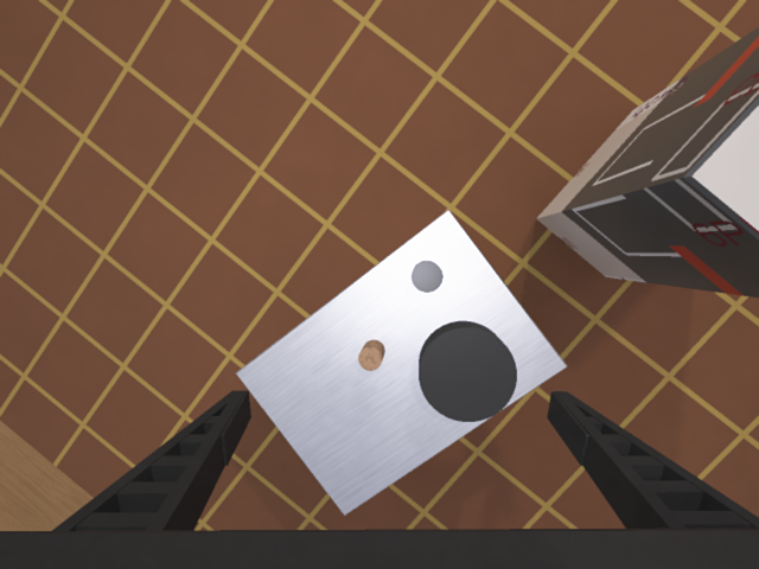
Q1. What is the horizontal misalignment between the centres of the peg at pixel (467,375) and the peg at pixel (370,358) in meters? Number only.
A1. 0.03

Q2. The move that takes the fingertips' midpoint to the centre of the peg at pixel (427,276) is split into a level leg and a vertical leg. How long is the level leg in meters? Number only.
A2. 0.04

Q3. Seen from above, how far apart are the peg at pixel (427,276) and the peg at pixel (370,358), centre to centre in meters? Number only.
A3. 0.04

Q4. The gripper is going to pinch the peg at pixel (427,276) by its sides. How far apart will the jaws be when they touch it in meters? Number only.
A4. 0.01

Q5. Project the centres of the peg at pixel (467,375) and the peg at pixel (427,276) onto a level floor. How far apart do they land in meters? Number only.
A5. 0.04

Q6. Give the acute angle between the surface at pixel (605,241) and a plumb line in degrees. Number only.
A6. 0

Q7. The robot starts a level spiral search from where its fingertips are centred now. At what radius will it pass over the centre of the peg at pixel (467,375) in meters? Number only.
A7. 0.02

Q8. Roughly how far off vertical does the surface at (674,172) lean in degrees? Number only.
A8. 0

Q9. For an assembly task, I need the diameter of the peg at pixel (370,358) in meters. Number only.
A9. 0.01

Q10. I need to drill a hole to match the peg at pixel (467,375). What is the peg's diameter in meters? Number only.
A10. 0.03

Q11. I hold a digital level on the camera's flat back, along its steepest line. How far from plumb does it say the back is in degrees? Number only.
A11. 82

